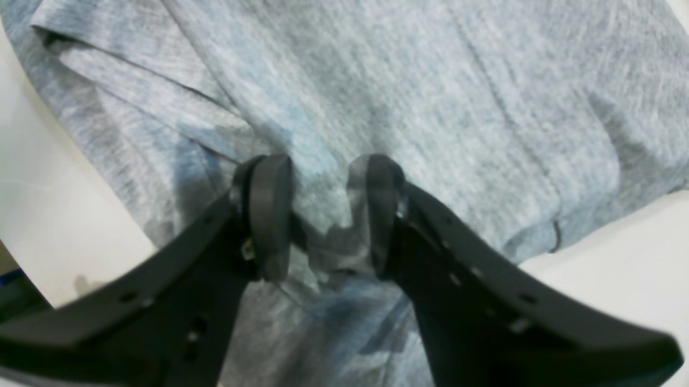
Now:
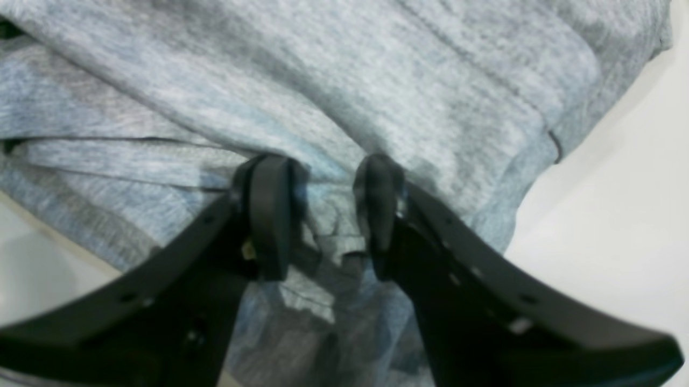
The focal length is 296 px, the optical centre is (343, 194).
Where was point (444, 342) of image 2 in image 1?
on the gripper
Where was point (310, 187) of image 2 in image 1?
hidden
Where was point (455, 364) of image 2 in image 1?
on the gripper
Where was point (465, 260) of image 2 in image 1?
on the gripper
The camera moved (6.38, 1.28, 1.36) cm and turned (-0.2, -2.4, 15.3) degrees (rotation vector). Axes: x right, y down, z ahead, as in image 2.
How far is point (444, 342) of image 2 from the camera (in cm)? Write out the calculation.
In image 1: it moves with the camera, so can't triangulate
Estimated depth ≈ 7.3 cm
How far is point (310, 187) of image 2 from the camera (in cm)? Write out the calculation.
In image 1: hidden, so can't triangulate
Estimated depth ≈ 10.5 cm
